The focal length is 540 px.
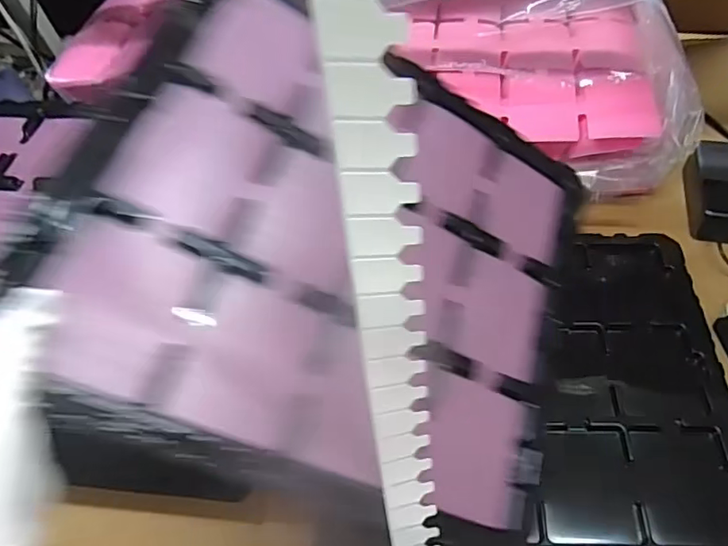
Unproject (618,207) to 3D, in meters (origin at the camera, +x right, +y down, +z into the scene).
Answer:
(0.338, -0.087, 0.686)

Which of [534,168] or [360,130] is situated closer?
[360,130]

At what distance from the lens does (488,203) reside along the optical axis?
0.449 m

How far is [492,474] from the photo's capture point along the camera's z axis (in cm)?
38.0

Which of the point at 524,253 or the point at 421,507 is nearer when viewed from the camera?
the point at 421,507

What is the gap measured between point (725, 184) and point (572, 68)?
0.779 ft

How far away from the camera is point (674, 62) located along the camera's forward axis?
52.9 cm

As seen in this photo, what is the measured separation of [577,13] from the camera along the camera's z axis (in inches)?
25.13

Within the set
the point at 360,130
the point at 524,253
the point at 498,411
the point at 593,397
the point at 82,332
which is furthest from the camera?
the point at 593,397

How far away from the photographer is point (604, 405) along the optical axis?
484 millimetres

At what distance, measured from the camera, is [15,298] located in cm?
29.9

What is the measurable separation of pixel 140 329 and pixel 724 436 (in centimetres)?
47.3

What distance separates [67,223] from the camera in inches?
12.43

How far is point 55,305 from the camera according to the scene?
0.305 m

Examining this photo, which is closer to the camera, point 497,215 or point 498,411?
point 498,411

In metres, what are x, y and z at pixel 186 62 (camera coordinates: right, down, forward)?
(-0.116, -0.141, 0.371)

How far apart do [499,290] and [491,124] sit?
0.506 ft

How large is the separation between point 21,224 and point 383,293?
20.4cm

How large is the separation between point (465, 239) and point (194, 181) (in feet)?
0.671

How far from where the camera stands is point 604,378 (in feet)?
1.641

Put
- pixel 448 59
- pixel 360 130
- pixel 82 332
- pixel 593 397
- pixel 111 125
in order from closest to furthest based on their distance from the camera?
1. pixel 360 130
2. pixel 82 332
3. pixel 111 125
4. pixel 593 397
5. pixel 448 59

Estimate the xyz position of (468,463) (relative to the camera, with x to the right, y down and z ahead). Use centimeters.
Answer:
(7.4, 13.3, 37.3)

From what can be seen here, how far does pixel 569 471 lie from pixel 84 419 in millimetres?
406
